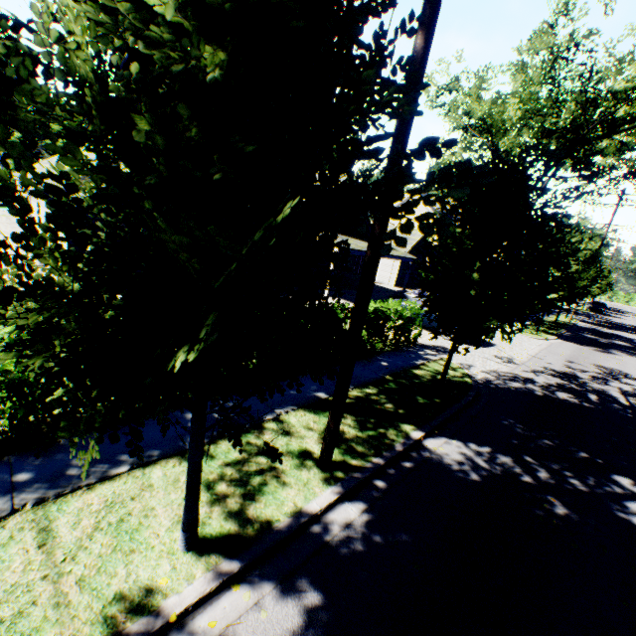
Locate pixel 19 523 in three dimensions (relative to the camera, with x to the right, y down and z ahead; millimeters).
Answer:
(-3404, 2339, 3625)

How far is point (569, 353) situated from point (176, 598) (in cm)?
2120

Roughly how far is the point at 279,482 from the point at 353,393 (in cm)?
364

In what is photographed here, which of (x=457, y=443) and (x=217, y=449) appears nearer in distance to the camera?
(x=217, y=449)

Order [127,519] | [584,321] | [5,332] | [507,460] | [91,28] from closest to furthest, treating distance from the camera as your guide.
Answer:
[91,28]
[127,519]
[5,332]
[507,460]
[584,321]

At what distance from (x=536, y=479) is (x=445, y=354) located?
6916 mm

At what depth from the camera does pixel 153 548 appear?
3.64m

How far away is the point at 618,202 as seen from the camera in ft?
89.8

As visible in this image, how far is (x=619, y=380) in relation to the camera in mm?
14414

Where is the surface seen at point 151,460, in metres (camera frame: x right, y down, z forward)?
(-2.54, 2.18, 4.85)

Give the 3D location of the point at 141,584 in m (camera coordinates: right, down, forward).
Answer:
(-1.82, 2.75, 3.28)

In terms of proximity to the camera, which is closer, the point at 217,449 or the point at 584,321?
the point at 217,449

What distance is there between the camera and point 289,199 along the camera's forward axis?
2484mm

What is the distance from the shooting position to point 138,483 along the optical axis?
4.42 meters

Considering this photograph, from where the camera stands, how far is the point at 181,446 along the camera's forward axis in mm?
5246

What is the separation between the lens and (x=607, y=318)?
136 feet

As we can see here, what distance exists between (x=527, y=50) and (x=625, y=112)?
5.90 metres

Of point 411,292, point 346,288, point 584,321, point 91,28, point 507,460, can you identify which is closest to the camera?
point 91,28

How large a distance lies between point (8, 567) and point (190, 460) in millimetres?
2036

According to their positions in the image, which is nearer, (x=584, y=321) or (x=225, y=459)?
(x=225, y=459)

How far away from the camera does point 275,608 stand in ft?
11.2

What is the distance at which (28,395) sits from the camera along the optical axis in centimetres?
438

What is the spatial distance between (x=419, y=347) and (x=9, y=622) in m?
12.5
